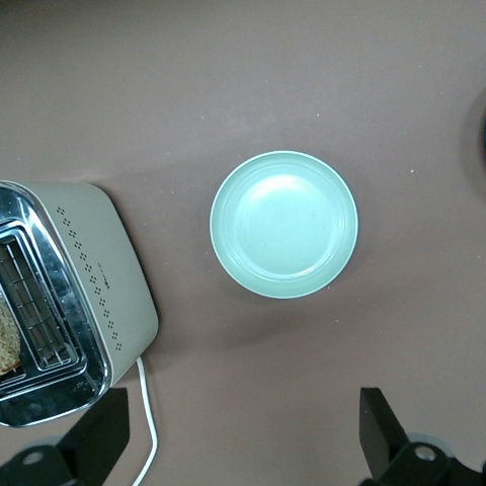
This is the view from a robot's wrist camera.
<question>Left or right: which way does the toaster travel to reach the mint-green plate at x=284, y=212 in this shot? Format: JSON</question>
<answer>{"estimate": "right"}</answer>
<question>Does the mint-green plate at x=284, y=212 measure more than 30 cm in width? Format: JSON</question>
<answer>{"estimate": false}</answer>
